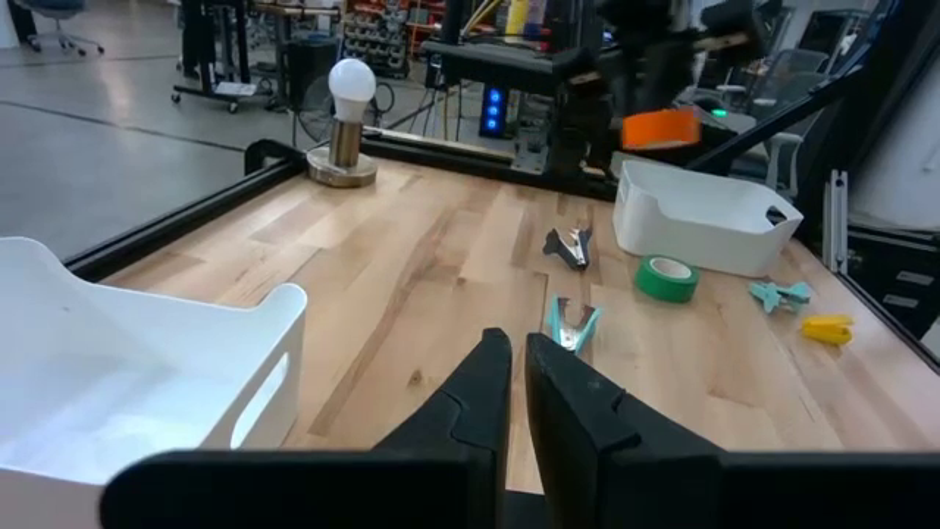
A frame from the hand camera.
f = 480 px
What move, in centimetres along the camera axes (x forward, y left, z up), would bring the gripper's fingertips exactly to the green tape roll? (38.0, -19.0, 0.9)
